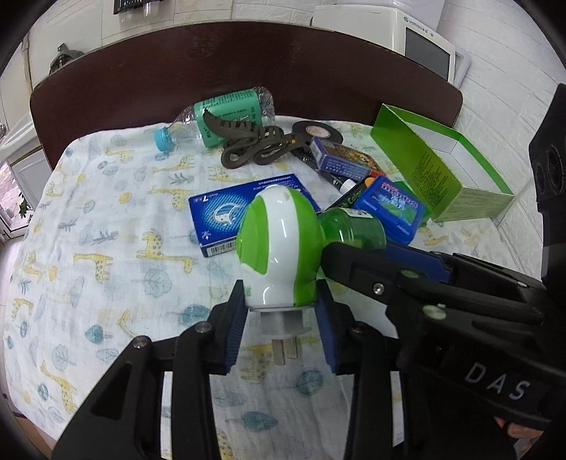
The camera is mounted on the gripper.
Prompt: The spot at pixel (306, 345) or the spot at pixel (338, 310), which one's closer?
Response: Should be the spot at pixel (338, 310).

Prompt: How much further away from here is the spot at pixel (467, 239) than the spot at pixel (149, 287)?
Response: Estimated 3.5 inches.

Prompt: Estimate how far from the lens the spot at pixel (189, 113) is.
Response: I'd estimate 8.1 inches.

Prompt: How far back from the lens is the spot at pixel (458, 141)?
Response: Depth: 14.5 inches.

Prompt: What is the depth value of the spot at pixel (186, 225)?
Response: 7.1 inches.

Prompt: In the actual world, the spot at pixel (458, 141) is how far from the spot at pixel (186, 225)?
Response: Estimated: 23.0 inches.

